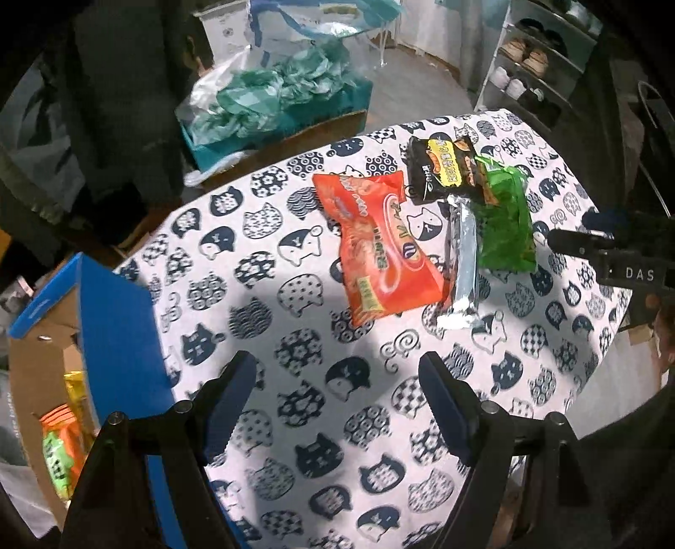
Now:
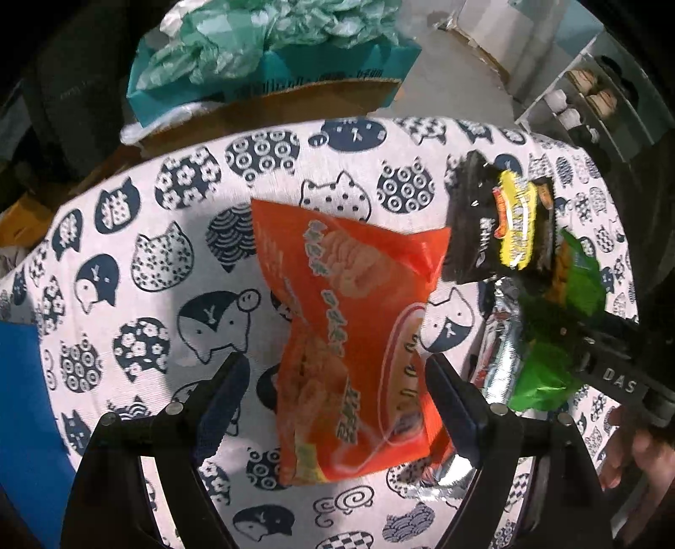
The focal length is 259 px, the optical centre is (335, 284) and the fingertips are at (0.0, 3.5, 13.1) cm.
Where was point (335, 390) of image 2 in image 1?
[370, 239]
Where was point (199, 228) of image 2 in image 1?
[282, 203]
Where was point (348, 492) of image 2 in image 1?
[401, 336]
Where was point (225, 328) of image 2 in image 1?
[306, 246]
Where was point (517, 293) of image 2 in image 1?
[463, 201]
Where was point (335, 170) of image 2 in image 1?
[343, 165]
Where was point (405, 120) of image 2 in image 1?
[371, 133]
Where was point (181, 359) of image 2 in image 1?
[283, 267]
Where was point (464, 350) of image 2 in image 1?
[442, 239]
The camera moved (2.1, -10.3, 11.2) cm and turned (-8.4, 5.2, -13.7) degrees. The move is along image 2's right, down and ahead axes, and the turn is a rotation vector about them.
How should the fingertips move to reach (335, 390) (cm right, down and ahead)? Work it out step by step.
Same point in image 1: (370, 239)
Lens distortion: small
Without the rotation = (370, 239) rotated by (8.4, -5.2, 13.7) degrees = (362, 207)
Shift in y = 207 - 390 = -183 px
Pixels from centre = 207 - 284 = -77 px
Depth = (focal length * move down - pixels from centre * move ahead) / shift = (259 * (-10.3) - (-77) * 11.2) / (-183) = (-2667.7 - (-862.4)) / (-183) = -1805.3 / (-183) = 9.9 cm
Right of the camera ≈ 0.0 cm
Down from the camera ≈ 4.3 cm
From the fingertips = (right, down, depth) - fingertips = (0.0, 4.3, 9.9) - (0.0, 3.5, 13.1) = (0.0, 0.8, -3.2) cm
Would the fingertips close on that exact spot? maybe
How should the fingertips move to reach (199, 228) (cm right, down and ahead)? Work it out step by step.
Same point in image 1: (282, 203)
Lens distortion: large, but it has little effect on this depth
Without the rotation = (282, 203) rotated by (8.4, -5.2, 13.7) degrees = (280, 143)
Shift in y = 143 - 228 = -85 px
Pixels from centre = 143 - 284 = -141 px
Depth = (focal length * move down - pixels from centre * move ahead) / shift = (259 * (-10.3) - (-141) * 11.2) / (-85) = (-2667.7 - (-1579.2)) / (-85) = -1088.5 / (-85) = 12.8 cm
Right of the camera ≈ -7.6 cm
Down from the camera ≈ -3.1 cm
From the fingertips = (right, down, depth) - fingertips = (-7.6, -3.1, 12.8) - (0.0, 3.5, 13.1) = (-7.6, -6.6, -0.3) cm
Would the fingertips close on that exact spot? no
